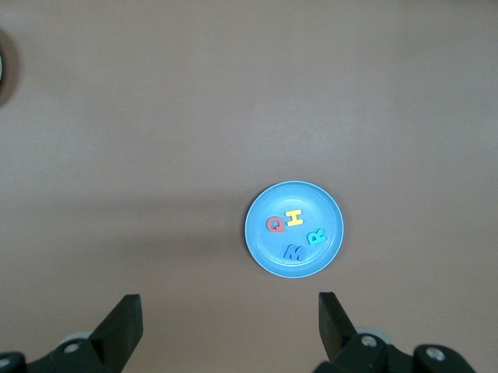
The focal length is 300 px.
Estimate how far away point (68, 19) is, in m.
0.585
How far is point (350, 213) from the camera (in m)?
0.620
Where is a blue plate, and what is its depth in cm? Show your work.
Location: (294, 223)
Edges: (245, 229), (343, 229)
Span in pixels = 343 − 245 = 98 px
Physical span ≈ 19.6 cm
Distance from the camera = focal length × physical span ÷ span in pixels = 300 × 19.6 ÷ 98 = 60.0 cm
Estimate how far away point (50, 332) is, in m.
0.636
